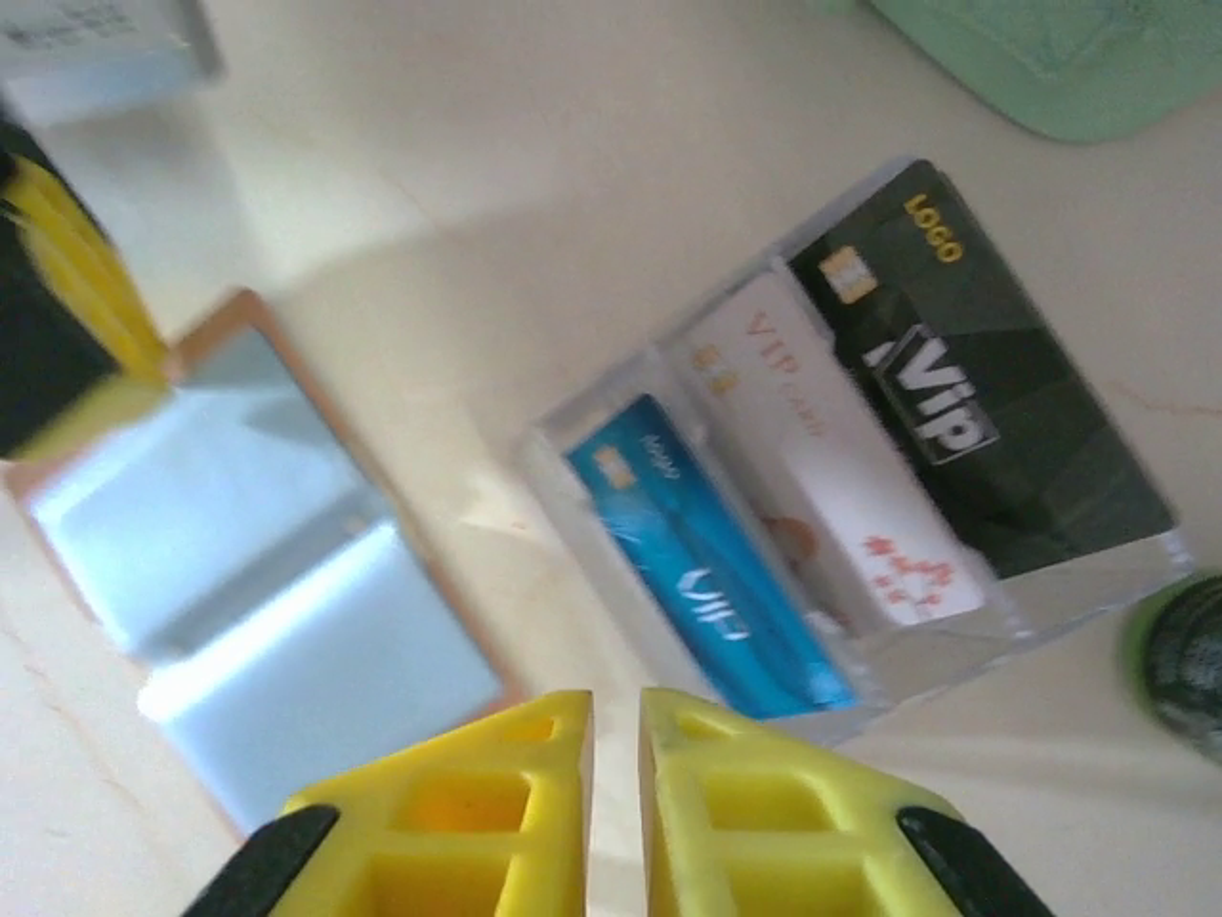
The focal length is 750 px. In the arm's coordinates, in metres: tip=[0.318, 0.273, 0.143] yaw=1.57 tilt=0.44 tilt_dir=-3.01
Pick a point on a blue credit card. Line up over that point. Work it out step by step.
Blue credit card: at (705, 585)
Where the gripper would land: (641, 574)
Gap right in the picture: about 0.017 m
Gap up in the picture: about 0.000 m
Picture right, in the arm's axes = (cos(yaw), sin(yaw)) = (cos(1.57), sin(1.57)) = (0.001, 1.000)
Picture up, in the arm's axes = (-sin(yaw), cos(yaw)) = (-1.000, 0.001)
Move = gap right * picture right + gap up * picture up = 0.017 * (0.001, 1.000) + 0.000 * (-1.000, 0.001) = (0.000, 0.017) m
New position = tip + move = (0.318, 0.273) + (0.000, 0.017) = (0.318, 0.290) m
Length of the move = sqrt(0.000^2 + 0.017^2) = 0.017 m
Lined up to begin with (within 0.02 m)? 0.017 < 0.02, so yes
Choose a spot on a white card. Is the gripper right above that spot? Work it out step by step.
White card: at (841, 486)
Where the gripper would land: (641, 574)
Gap right in the picture: about 0.046 m
Gap up in the picture: about 0.026 m
Picture right, in the arm's axes = (cos(yaw), sin(yaw)) = (cos(1.57), sin(1.57)) = (0.001, 1.000)
Picture up, in the arm's axes = (-sin(yaw), cos(yaw)) = (-1.000, 0.001)
Move = gap right * picture right + gap up * picture up = 0.046 * (0.001, 1.000) + 0.026 * (-1.000, 0.001) = (-0.026, 0.046) m
New position = tip + move = (0.318, 0.273) + (-0.026, 0.046) = (0.292, 0.319) m
Length of the move = sqrt((-0.026)^2 + 0.046^2) = 0.053 m
Lined up (within 0.02 m)? 0.053 >= 0.02, so no
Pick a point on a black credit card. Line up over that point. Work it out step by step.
Black credit card: at (976, 375)
Where the gripper would land: (641, 574)
Gap right in the picture: about 0.071 m
Gap up in the picture: about 0.049 m
Picture right, in the arm's axes = (cos(yaw), sin(yaw)) = (cos(1.57), sin(1.57)) = (0.001, 1.000)
Picture up, in the arm's axes = (-sin(yaw), cos(yaw)) = (-1.000, 0.001)
Move = gap right * picture right + gap up * picture up = 0.071 * (0.001, 1.000) + 0.049 * (-1.000, 0.001) = (-0.049, 0.071) m
New position = tip + move = (0.318, 0.273) + (-0.049, 0.071) = (0.269, 0.344) m
Length of the move = sqrt((-0.049)^2 + 0.071^2) = 0.086 m
Lined up to begin with (within 0.02 m)? 0.086 >= 0.02, so no
